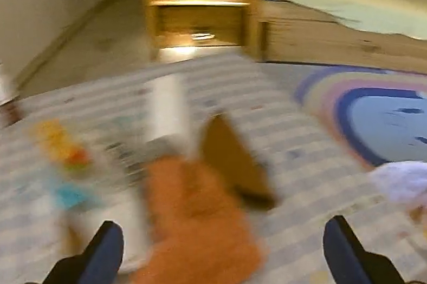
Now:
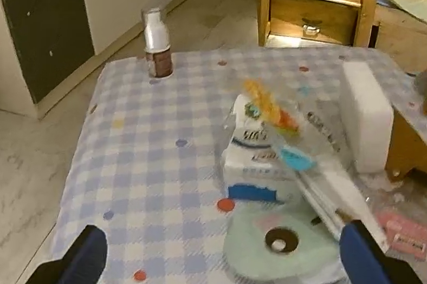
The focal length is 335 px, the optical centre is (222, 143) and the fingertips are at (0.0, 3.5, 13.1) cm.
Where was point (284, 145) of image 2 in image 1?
[60, 184]
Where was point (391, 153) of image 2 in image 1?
[199, 172]
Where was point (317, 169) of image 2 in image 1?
[96, 202]
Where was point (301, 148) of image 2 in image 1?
[88, 183]
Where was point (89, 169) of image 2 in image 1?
out of view
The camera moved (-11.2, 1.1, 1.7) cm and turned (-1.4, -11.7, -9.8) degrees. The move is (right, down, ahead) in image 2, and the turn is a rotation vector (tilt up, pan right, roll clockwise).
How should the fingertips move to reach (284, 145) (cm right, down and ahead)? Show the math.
Match in image 1: (60, 184)
Lens distortion: too large to triangulate
Depth: about 22.1 cm
Right of the camera = (x - centre x) * depth / focal length = (284 - 222) * 22.1 / 335 = 4.1 cm
Down from the camera = (y - centre y) * depth / focal length = (145 - 143) * 22.1 / 335 = 0.1 cm
Offset = (right, down, depth) - fingertips = (4.1, 0.1, 22.1) - (0.0, 3.5, 13.1) = (4.1, -3.4, 9.0) cm
Between the fingers? no
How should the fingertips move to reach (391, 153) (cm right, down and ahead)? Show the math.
Match in image 1: (199, 172)
Lens distortion: too large to triangulate
Depth: about 28.9 cm
Right of the camera: about 16.0 cm
Down from the camera: about 1.0 cm
Offset = (right, down, depth) - fingertips = (16.0, 1.0, 28.9) - (0.0, 3.5, 13.1) = (16.0, -2.5, 15.8) cm
Between the fingers? no
